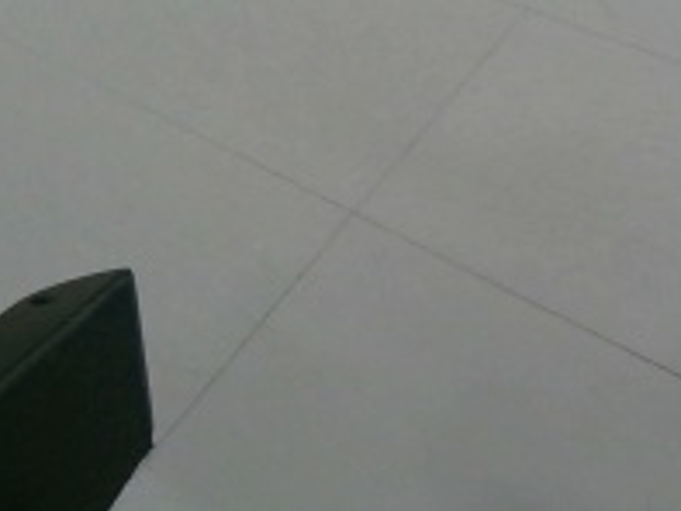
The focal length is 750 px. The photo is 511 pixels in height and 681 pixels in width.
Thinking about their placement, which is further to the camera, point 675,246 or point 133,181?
point 133,181

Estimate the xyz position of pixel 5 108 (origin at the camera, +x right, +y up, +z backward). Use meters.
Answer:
(-0.100, 0.044, -0.241)

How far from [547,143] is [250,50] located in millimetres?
99

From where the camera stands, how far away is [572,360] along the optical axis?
0.165 m

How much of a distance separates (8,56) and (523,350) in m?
0.190

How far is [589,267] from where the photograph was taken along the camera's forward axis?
0.177 metres

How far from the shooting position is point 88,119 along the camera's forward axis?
0.233m

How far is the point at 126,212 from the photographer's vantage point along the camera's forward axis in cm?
21.1

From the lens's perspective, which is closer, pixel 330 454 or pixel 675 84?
pixel 330 454

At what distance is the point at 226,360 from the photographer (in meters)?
0.181

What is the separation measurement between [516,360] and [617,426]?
0.026 metres

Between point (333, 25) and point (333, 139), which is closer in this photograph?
point (333, 139)

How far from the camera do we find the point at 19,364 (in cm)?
7.3

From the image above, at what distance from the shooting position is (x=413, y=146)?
0.679ft

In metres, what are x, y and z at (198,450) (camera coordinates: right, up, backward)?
(-0.030, -0.043, -0.170)

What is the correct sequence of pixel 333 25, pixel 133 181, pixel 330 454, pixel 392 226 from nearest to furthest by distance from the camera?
pixel 330 454 < pixel 392 226 < pixel 133 181 < pixel 333 25

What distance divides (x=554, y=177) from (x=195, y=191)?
0.318 ft

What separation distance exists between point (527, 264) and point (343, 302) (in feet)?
0.150

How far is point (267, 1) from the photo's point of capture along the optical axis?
0.251 meters

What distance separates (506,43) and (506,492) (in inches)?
5.33

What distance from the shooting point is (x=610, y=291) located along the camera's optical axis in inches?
6.78

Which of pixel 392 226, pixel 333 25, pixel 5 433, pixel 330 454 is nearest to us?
pixel 5 433

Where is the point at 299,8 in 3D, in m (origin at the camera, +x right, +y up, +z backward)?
(-0.013, 0.080, -0.247)
